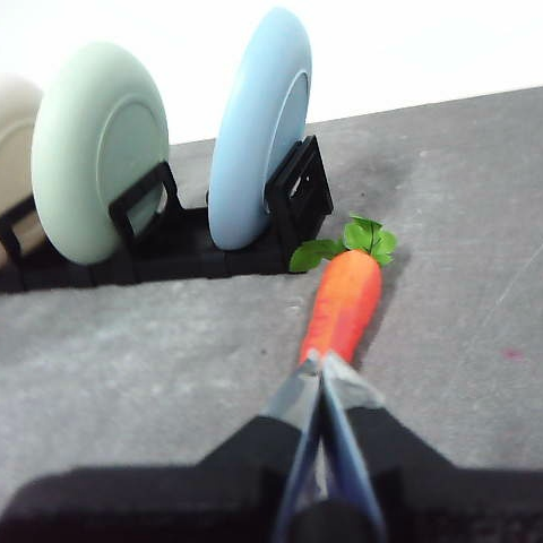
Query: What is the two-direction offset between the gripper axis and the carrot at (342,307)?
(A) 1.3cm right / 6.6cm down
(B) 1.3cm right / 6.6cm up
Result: A
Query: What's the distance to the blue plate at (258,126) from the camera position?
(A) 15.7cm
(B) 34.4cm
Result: B
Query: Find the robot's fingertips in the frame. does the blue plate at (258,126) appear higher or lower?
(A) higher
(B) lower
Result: A
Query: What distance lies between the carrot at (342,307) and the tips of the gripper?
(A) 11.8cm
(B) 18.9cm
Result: B
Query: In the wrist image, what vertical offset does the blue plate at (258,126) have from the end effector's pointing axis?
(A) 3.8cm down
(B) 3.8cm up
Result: B
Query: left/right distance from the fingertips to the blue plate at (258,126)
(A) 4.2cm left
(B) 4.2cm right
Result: A
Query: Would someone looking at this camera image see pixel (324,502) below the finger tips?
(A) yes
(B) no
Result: A
